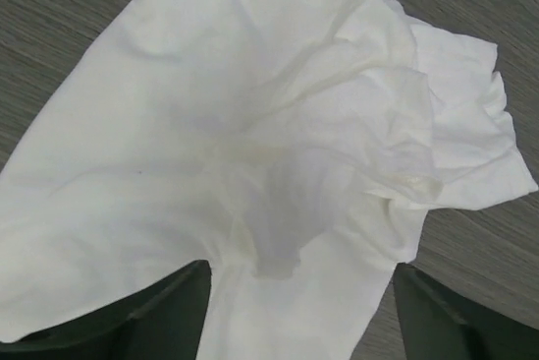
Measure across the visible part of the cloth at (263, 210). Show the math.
True span ≈ 22.0 cm
Edges: (86, 52), (375, 310)
Apparent span = √((375 - 86)² + (310 - 52)²) = 387 px
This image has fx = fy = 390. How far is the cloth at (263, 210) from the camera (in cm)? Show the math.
Depth = focal length × true span / apparent span = 390 × 22.0 / 387 = 22.2 cm
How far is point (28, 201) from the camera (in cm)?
19.2
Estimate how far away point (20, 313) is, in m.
0.19
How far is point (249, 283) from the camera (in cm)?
22.3
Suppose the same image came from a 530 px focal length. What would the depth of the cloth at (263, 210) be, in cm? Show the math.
Depth = focal length × true span / apparent span = 530 × 22.0 / 387 = 30.1 cm
